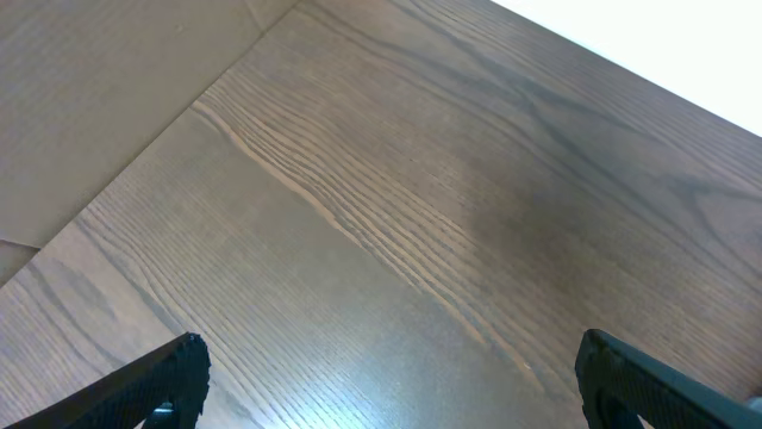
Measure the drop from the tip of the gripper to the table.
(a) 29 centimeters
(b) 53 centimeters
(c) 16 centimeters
a
